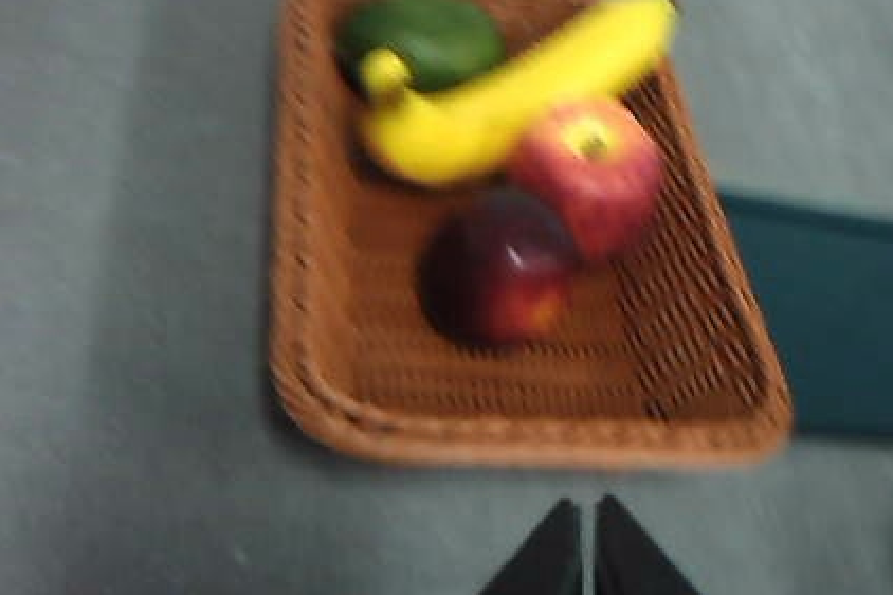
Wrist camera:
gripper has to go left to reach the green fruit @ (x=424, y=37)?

yes

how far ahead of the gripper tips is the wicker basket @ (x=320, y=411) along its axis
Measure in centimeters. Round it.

16cm

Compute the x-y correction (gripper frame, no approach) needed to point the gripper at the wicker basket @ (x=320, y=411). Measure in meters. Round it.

left by 0.08m / down by 0.07m

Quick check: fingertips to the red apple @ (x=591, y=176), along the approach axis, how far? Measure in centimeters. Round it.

29cm

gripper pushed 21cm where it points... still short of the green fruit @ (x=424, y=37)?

yes

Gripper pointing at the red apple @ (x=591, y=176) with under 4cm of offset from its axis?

yes

